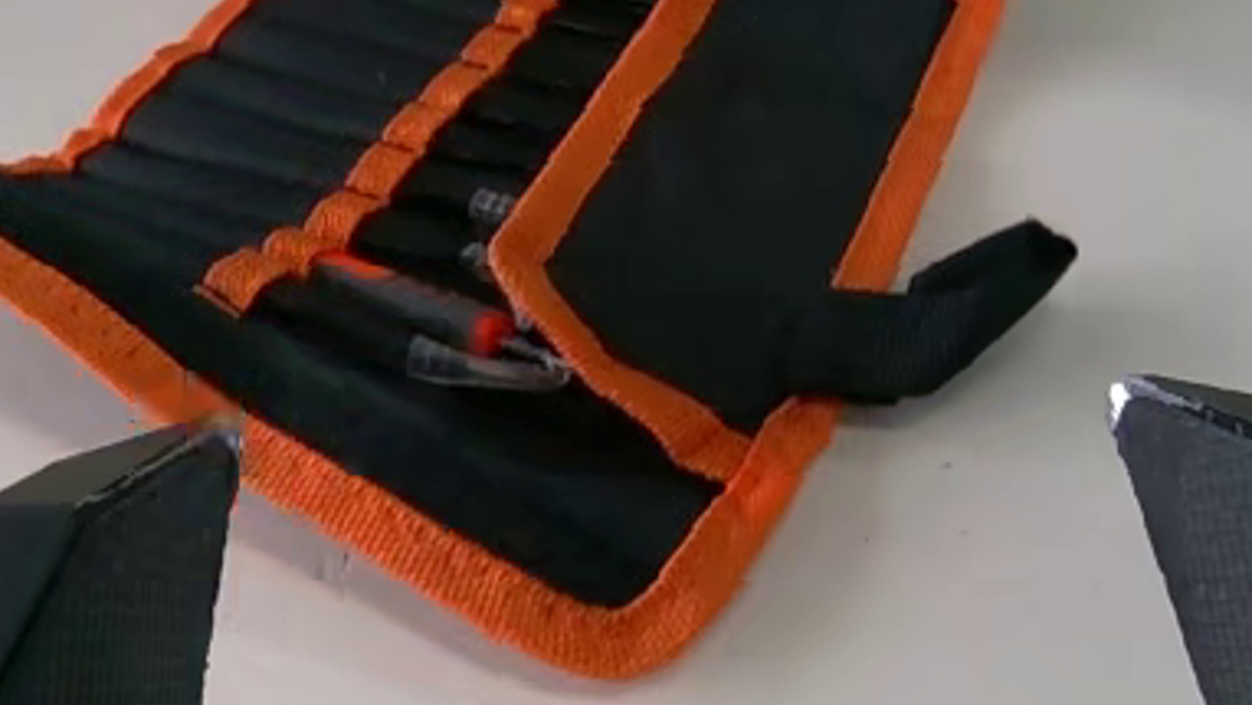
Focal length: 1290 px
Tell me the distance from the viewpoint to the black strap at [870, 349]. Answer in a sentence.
Looking through the camera, the black strap at [870, 349] is about 20.5 cm away.
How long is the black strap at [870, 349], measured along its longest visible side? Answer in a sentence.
Taking its longest dimension, the black strap at [870, 349] measures about 4.9 cm.
